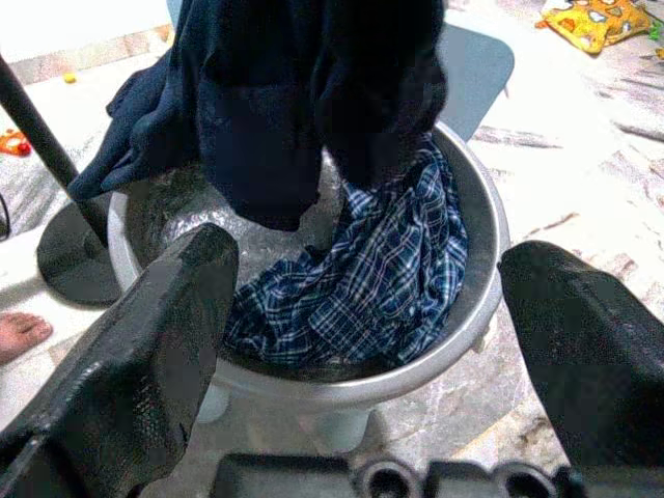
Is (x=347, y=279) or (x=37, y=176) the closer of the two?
(x=347, y=279)

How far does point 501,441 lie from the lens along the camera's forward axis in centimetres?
84.5

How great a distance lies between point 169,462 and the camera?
6.9 cm

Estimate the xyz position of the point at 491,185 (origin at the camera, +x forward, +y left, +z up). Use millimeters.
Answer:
(407, -155, 60)

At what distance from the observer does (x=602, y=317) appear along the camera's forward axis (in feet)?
0.220

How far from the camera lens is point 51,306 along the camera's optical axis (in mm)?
878

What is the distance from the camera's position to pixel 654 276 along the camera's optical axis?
110.3 centimetres

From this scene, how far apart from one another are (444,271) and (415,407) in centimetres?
56.6

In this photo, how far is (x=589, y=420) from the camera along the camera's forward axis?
0.071 metres

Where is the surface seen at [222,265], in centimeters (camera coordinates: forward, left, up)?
(9.0, 2.4, -0.4)

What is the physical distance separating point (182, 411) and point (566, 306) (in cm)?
7.0

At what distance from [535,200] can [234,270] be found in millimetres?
1243

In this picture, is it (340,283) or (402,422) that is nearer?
(340,283)

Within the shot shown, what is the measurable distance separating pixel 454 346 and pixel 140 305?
279mm

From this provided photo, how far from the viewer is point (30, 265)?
0.919 metres

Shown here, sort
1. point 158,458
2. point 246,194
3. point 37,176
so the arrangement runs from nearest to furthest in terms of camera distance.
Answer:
point 158,458, point 246,194, point 37,176

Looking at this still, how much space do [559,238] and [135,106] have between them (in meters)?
1.115

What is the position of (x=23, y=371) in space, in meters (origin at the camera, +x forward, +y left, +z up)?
(0.804, 0.601, -0.244)

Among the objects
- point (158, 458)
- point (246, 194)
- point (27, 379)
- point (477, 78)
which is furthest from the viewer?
point (27, 379)

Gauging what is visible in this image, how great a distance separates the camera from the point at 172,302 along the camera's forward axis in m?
0.067

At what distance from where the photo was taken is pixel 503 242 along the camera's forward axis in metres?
0.369

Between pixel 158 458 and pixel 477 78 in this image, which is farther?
pixel 477 78

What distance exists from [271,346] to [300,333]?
2.7cm
